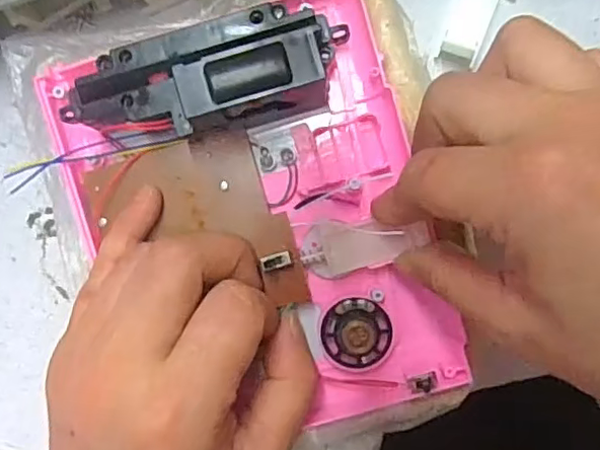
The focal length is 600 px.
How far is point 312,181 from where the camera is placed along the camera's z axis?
0.243 metres

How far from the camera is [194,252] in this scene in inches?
7.73

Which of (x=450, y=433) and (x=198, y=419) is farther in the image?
(x=450, y=433)

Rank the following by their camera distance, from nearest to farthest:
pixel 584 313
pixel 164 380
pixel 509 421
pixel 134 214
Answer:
pixel 584 313 → pixel 164 380 → pixel 134 214 → pixel 509 421

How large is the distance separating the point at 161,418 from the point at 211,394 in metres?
0.016

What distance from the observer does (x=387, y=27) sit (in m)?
0.231

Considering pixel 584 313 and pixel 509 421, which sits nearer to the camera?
pixel 584 313

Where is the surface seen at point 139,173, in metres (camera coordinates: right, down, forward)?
(-0.064, -0.020, 0.237)

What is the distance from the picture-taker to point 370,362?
0.788 ft

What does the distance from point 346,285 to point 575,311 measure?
10.6cm

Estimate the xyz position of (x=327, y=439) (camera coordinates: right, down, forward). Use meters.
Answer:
(0.011, 0.087, 0.241)

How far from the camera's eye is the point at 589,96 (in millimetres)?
167

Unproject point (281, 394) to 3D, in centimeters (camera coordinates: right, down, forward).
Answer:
(-0.7, 6.1, 21.5)

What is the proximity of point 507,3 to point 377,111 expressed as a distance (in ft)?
0.274

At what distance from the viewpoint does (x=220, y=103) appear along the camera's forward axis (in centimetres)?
20.1

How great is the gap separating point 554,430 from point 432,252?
7.45 inches

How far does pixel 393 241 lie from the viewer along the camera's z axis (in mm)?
230

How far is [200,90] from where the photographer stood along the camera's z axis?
20.0 centimetres

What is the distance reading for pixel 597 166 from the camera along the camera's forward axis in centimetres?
14.9

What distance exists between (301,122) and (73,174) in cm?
9.3

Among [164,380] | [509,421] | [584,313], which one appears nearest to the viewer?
[584,313]

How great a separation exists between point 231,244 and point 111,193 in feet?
0.208

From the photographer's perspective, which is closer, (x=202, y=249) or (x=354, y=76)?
(x=202, y=249)
